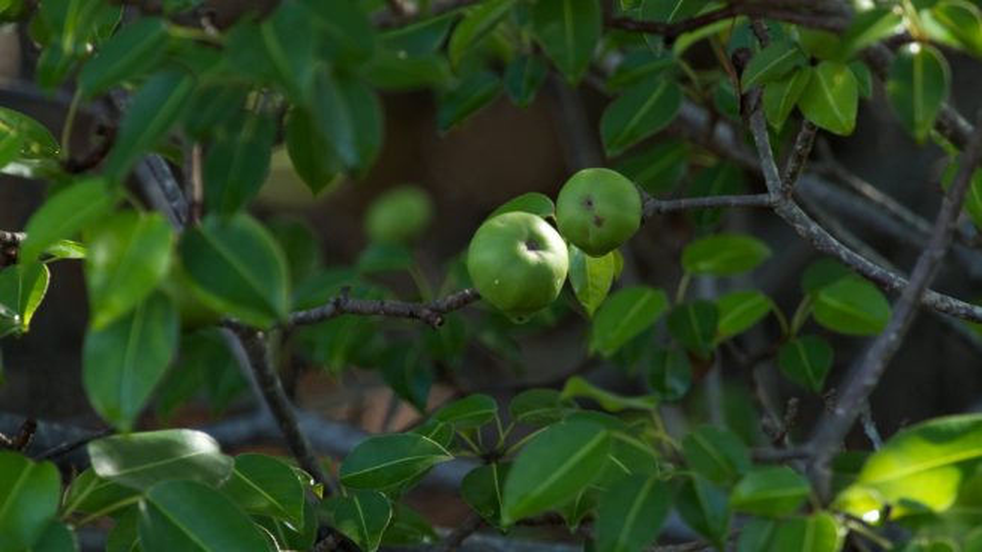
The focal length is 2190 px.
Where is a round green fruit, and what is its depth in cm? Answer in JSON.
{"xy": [517, 263], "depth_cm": 75.7}
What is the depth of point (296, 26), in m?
0.608
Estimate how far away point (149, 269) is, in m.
0.596
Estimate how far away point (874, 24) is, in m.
0.631
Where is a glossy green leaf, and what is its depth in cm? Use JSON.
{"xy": [159, 458], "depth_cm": 70.4}
